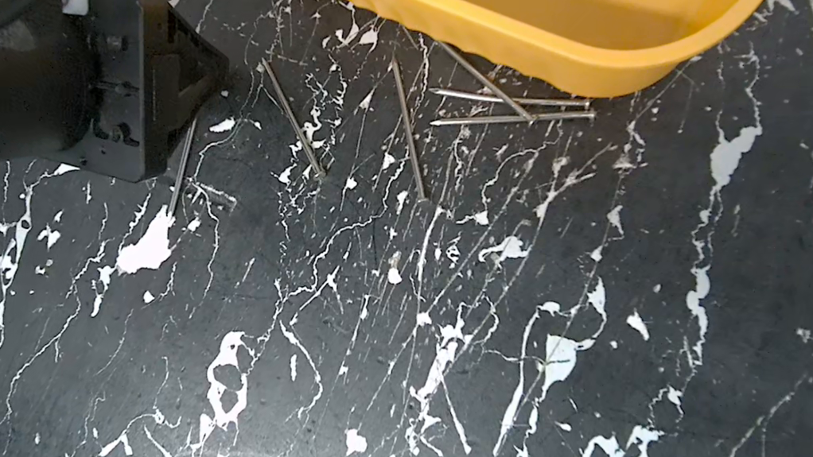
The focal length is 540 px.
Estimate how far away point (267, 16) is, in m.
0.305
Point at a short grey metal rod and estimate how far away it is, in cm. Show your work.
Pixel: (267, 70)
Edges: (262, 61), (324, 178)
Apparent size = sqrt((324 - 262)^2 + (178 - 61)^2) = 132 px
Real size: about 7.3 cm
Depth = focal length * real size / apparent size = 540 * 7.3 / 132 = 29.9 cm
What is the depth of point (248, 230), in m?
0.282
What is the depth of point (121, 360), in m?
0.287
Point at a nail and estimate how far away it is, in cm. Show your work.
Pixel: (458, 63)
Edges: (439, 42), (532, 120)
Apparent size = sqrt((532 - 439)^2 + (120 - 42)^2) = 121 px
Real size: about 6.0 cm
Depth = focal length * real size / apparent size = 540 * 6.0 / 121 = 26.8 cm
